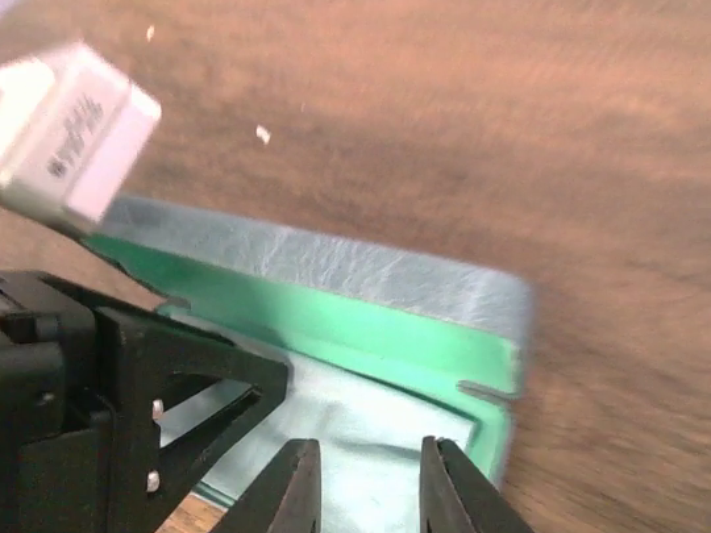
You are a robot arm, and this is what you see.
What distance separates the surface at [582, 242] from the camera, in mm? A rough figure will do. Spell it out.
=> two hundred twelve millimetres
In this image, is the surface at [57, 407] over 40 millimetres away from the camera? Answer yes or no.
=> yes
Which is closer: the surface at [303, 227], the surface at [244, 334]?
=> the surface at [244, 334]
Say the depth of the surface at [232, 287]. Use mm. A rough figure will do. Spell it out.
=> one hundred sixty-five millimetres
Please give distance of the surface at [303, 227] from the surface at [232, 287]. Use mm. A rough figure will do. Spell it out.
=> ninety-seven millimetres
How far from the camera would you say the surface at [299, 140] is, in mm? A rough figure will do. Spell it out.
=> two hundred ninety-four millimetres
